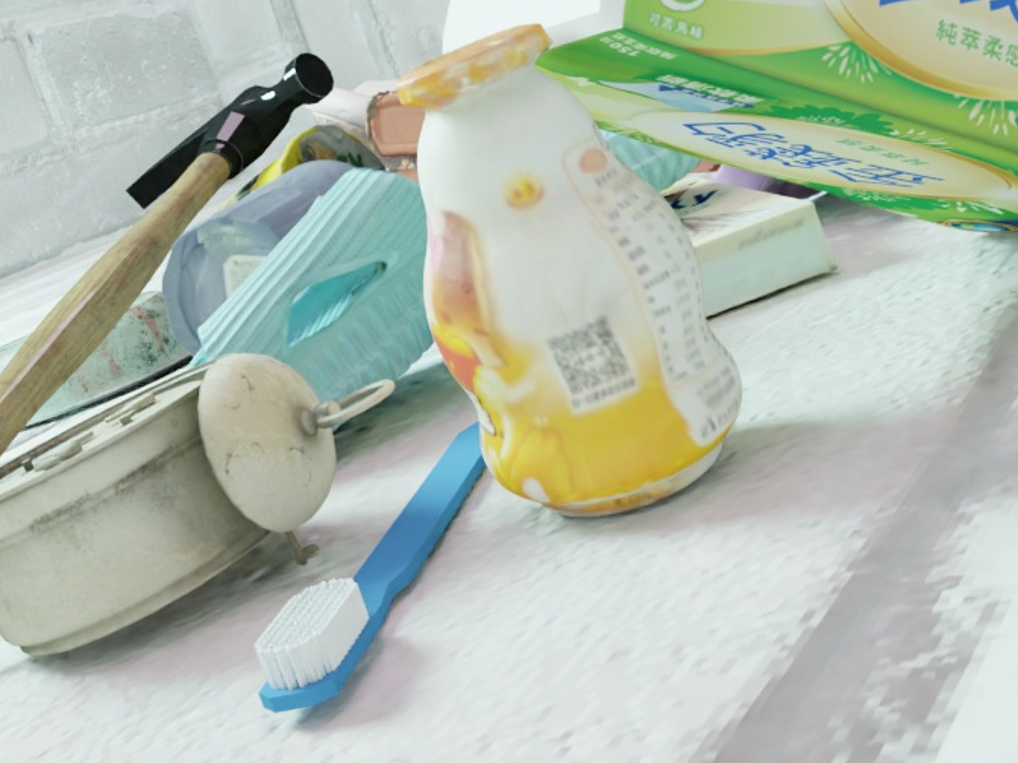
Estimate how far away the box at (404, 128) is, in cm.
68.8
